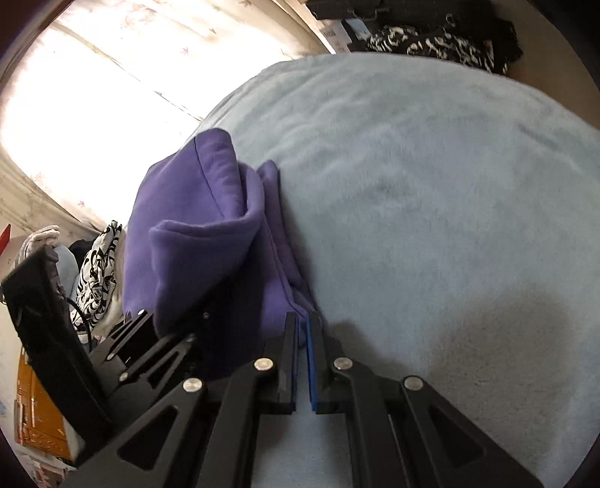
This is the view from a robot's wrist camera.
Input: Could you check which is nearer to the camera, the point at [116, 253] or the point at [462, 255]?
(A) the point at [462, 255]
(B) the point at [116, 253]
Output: A
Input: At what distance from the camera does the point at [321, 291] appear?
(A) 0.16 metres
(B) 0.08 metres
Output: A
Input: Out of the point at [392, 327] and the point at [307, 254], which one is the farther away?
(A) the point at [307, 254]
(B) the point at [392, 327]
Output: A
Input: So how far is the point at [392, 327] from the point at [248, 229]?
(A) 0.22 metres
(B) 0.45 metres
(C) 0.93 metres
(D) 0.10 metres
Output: D
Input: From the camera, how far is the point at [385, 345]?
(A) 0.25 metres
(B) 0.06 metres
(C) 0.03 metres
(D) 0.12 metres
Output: D
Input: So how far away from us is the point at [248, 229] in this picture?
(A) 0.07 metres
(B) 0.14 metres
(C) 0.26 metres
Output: B
